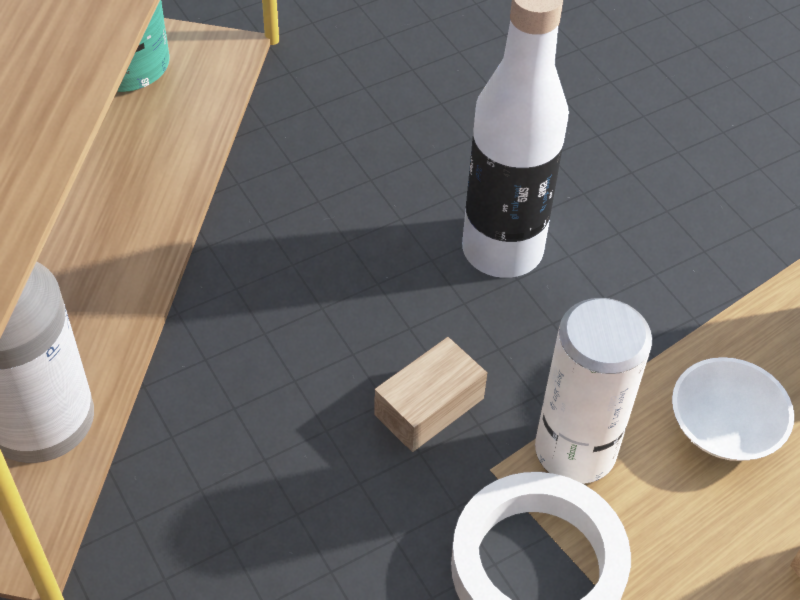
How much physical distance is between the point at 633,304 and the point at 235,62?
0.381m

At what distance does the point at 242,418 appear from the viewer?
85.6cm

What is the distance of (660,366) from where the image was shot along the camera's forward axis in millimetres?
889

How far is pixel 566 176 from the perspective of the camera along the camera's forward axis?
99.5cm

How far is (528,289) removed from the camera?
0.927 metres

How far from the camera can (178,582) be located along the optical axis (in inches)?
30.87

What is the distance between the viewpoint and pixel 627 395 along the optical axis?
0.754 m

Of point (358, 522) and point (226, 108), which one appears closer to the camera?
point (358, 522)

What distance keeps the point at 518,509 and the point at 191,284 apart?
0.285 metres

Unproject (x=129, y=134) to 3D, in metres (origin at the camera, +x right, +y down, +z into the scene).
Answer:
(-0.208, -0.127, 1.001)

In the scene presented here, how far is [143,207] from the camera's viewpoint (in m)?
0.956

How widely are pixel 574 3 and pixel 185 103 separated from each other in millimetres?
348

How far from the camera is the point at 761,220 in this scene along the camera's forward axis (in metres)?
0.973

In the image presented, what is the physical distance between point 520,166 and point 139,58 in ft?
1.103

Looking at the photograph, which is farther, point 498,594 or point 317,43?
point 317,43

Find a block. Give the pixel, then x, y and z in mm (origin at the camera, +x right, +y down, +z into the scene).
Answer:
[430, 394], at (20, 61, 834)

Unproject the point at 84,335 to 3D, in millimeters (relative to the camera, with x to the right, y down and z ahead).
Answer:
(-215, 24, 885)
